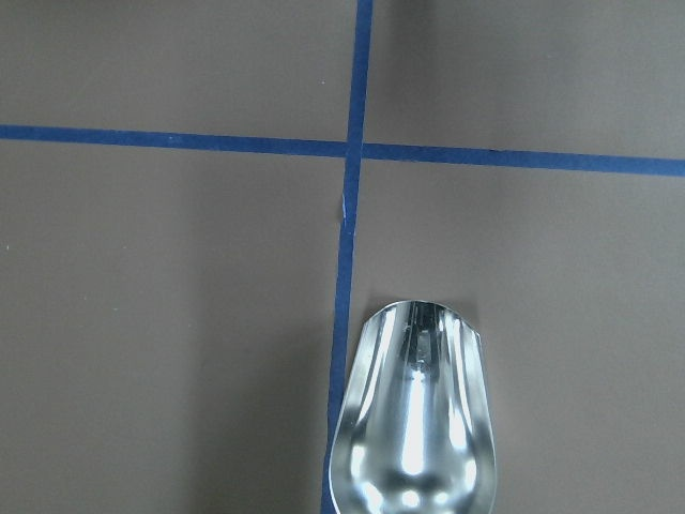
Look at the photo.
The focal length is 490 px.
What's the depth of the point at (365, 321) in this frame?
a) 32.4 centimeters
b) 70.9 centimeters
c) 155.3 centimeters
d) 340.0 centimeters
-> a) 32.4 centimeters
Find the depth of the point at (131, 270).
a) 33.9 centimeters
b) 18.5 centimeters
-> a) 33.9 centimeters
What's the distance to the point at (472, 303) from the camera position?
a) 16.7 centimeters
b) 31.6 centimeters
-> b) 31.6 centimeters
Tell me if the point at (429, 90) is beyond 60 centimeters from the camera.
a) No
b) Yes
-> a) No
